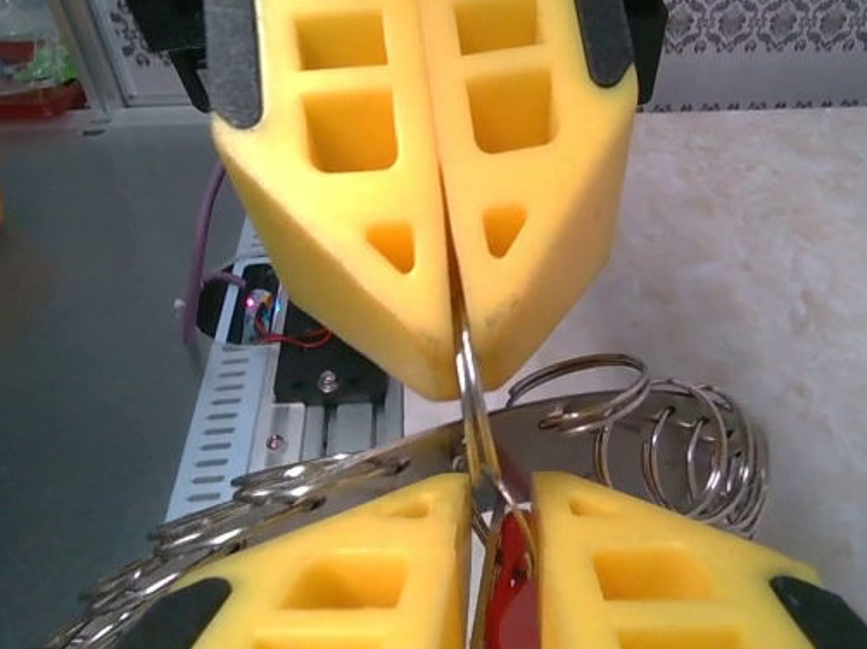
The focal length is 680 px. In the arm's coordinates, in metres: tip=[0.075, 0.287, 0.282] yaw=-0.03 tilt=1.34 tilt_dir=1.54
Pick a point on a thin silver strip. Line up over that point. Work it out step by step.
Thin silver strip: pixel (465, 396)
Where the gripper would land: (503, 505)
Error right in the picture ≈ -0.005 m
Error up in the picture ≈ 0.000 m
Picture right, in the arm's axes = (cos(yaw), sin(yaw)) = (cos(-0.03), sin(-0.03)) = (1.000, -0.030)
Picture up, in the arm's axes = (-sin(yaw), cos(yaw)) = (0.030, 1.000)
Move = error right * picture right + error up * picture up = -0.005 * (1.000, -0.030) + 0.000 * (0.030, 1.000) = (-0.005, 0.000) m
Target = tip + move = (0.075, 0.287) + (-0.005, 0.000) = (0.070, 0.287) m
Distance to move = sqrt((-0.005)^2 + 0.000^2) = 0.005 m
Lined up to begin with (within 0.02 m)? 0.005 < 0.02, so yes
